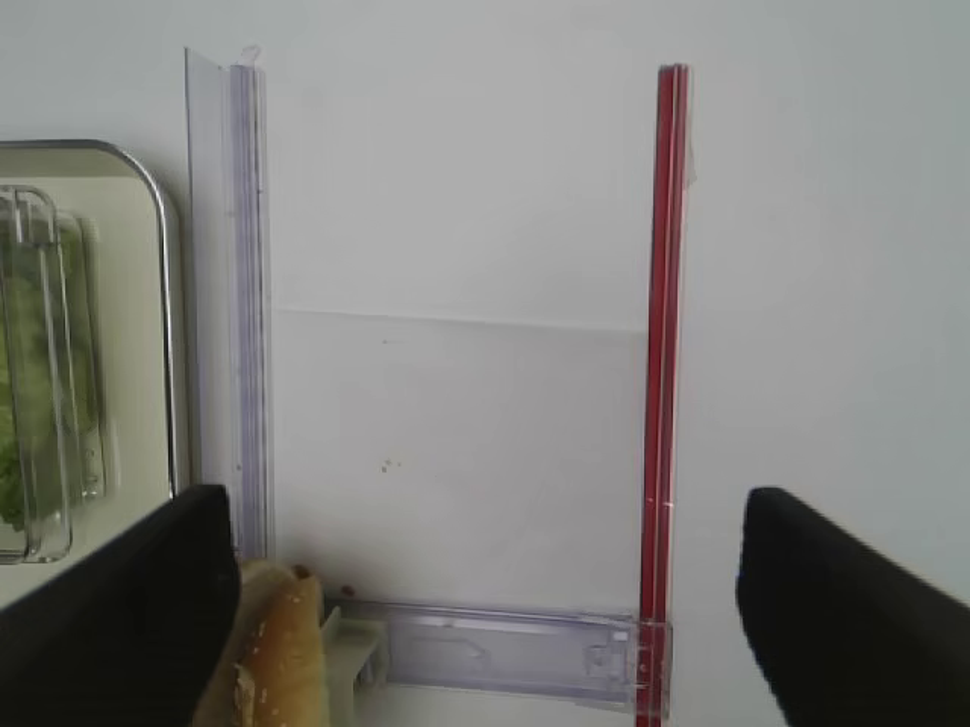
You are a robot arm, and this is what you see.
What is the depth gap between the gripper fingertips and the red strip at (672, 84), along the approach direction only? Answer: About 18.7 cm.
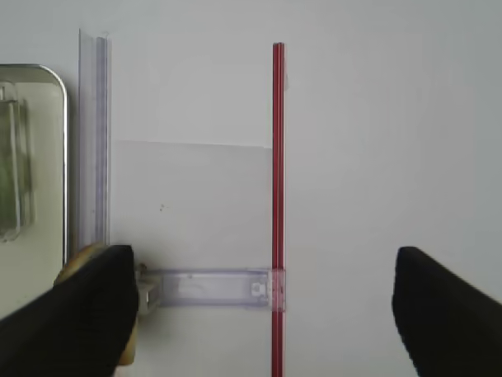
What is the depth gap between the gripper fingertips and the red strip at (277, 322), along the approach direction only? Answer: About 19.6 cm.
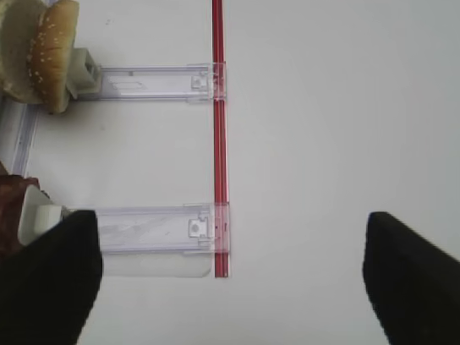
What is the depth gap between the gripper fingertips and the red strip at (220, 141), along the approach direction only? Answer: About 23.0 cm.
